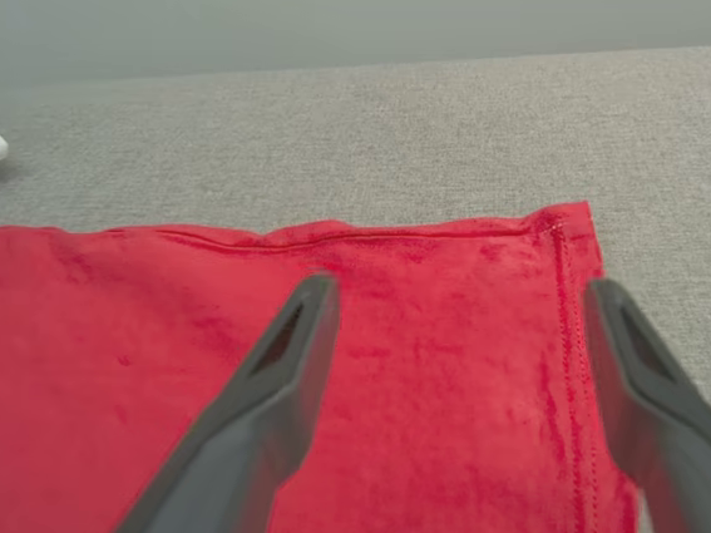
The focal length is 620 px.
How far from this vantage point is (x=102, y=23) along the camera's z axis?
64.8cm

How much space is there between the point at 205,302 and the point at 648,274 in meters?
0.164

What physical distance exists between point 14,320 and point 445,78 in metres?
0.250

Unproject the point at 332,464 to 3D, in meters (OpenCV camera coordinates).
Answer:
(-0.006, 0.058, 0.185)

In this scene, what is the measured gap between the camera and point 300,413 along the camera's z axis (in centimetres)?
8.7

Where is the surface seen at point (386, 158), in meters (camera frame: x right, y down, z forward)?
(0.015, -0.052, 0.292)

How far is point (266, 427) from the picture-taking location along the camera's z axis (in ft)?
0.262

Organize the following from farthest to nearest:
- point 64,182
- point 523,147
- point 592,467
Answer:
point 64,182 > point 523,147 > point 592,467

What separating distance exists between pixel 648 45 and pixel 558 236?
437mm

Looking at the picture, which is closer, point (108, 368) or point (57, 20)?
point (108, 368)

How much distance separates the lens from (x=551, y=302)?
0.208 metres

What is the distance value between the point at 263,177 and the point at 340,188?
4.0 cm

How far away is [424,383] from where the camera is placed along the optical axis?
0.645 ft

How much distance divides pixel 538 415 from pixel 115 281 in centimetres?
16.8

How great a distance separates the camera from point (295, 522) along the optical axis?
0.574 feet

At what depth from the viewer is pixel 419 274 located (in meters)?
0.227

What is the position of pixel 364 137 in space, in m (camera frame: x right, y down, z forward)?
(0.004, -0.065, 0.310)

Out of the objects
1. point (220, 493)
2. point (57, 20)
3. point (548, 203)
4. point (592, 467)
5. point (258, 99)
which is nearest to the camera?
point (220, 493)

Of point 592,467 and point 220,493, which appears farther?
point 592,467

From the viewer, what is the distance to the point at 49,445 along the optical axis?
0.208 meters

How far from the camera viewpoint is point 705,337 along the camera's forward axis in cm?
19.2

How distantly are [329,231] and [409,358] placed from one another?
65 millimetres

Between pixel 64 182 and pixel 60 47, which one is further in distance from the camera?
pixel 60 47
